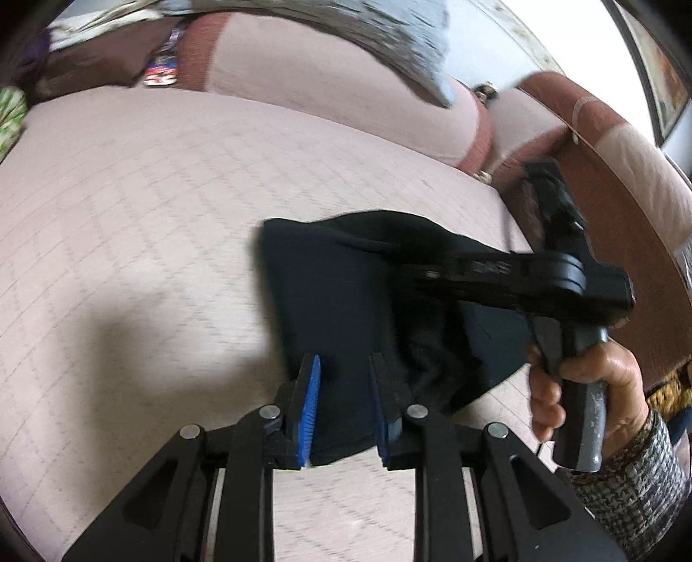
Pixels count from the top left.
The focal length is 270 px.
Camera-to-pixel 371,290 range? Depth: 7.8 inches.
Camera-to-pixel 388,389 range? Depth: 3.5 inches.
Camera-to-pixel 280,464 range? Depth: 2.5 inches.
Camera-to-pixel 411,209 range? Depth: 13.5 inches.
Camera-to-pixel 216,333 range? Depth: 6.1 inches.
